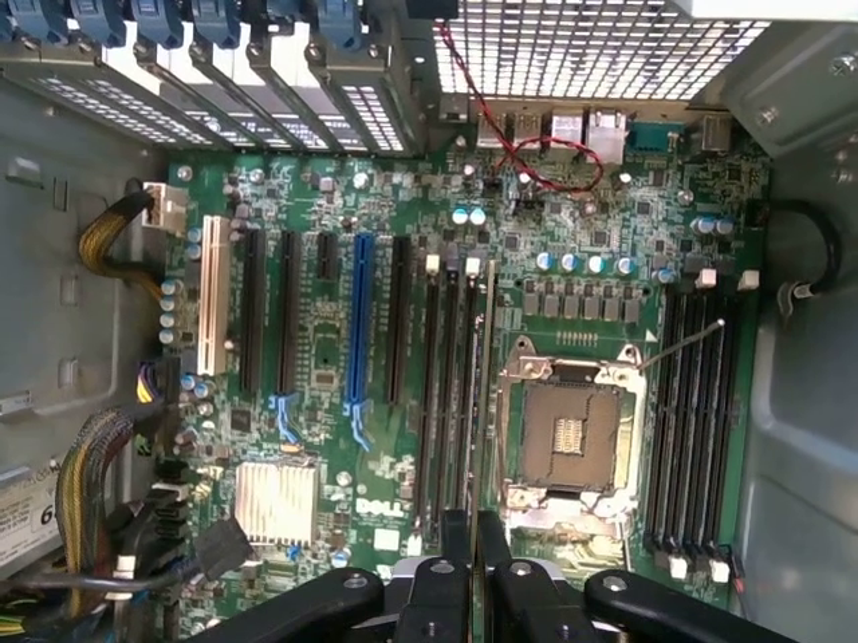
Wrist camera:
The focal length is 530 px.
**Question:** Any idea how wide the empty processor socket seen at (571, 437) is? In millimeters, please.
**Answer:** I'd put it at 50 mm.

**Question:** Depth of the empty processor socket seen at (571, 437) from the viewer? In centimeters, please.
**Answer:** About 28.3 cm.

